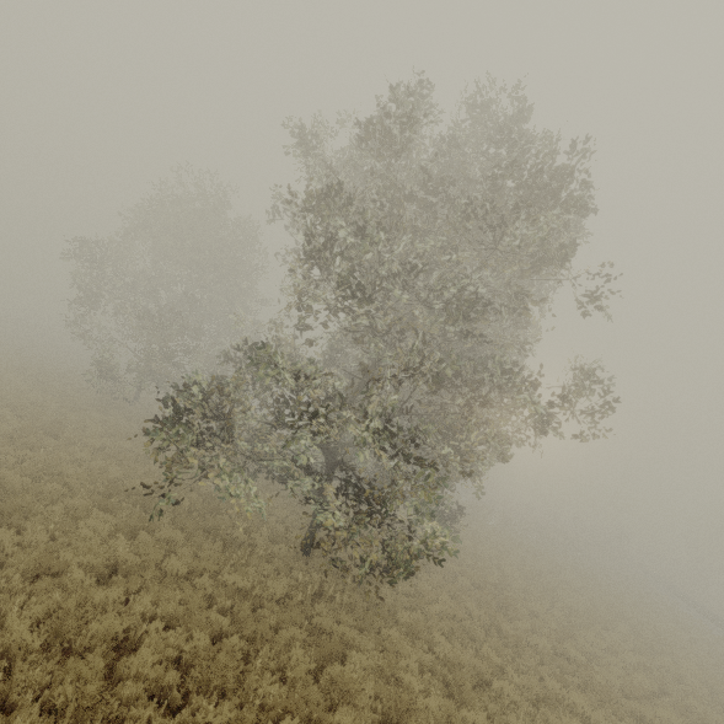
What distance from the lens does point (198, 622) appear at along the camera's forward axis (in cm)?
784

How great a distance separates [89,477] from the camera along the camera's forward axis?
1231 cm

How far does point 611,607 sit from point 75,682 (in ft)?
86.2

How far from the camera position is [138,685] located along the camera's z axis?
596 cm

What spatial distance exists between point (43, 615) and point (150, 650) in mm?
1835

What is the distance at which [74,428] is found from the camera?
17696mm

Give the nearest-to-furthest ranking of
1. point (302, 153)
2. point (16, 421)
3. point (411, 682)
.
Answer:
point (411, 682)
point (302, 153)
point (16, 421)

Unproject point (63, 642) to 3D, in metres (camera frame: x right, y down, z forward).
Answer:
(-5.08, 4.77, 6.61)

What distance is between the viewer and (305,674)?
782 centimetres

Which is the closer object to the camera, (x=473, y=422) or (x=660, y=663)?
(x=473, y=422)

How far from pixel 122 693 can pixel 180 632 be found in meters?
1.65

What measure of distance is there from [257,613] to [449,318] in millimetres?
8290

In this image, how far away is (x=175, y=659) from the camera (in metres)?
7.04

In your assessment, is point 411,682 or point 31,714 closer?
point 31,714

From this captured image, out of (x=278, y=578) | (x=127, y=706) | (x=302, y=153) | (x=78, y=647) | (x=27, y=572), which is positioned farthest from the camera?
(x=302, y=153)

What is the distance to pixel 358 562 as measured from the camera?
1477 centimetres

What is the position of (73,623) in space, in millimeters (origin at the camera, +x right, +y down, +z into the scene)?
(-4767, 4325, 6428)

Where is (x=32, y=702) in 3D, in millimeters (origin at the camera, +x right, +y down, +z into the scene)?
(-4323, 4472, 5090)

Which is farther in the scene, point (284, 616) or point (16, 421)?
point (16, 421)

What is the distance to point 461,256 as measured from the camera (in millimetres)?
9250

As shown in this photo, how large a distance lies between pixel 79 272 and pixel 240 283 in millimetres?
9844
